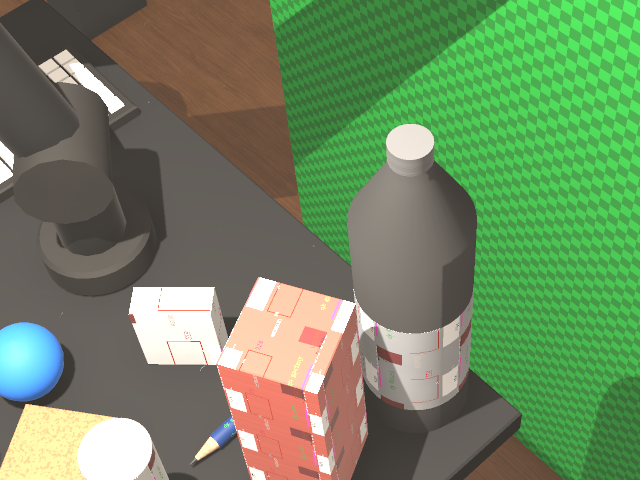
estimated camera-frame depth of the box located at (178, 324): 93.1 cm
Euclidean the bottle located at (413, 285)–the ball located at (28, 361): 35.5 cm
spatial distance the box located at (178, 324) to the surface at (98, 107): 19.7 cm
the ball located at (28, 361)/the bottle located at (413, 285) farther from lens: the ball
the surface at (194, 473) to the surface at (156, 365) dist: 11.1 cm
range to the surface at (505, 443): 182.4 cm
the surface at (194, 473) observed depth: 92.3 cm
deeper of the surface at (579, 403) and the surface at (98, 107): the surface at (579, 403)
